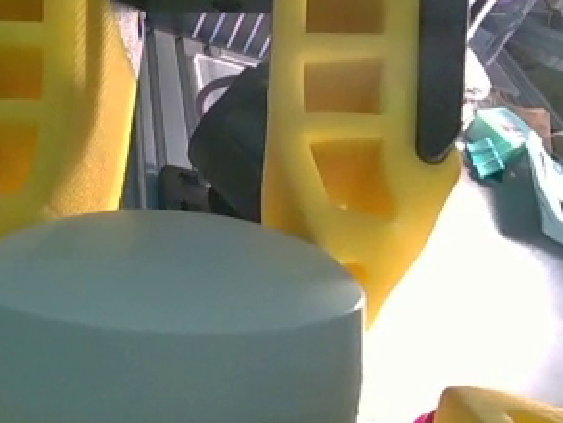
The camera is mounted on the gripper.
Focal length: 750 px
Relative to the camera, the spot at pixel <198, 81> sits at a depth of 675 mm.
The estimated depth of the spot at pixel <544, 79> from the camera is 1242 mm.
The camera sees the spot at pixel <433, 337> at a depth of 561 mm.
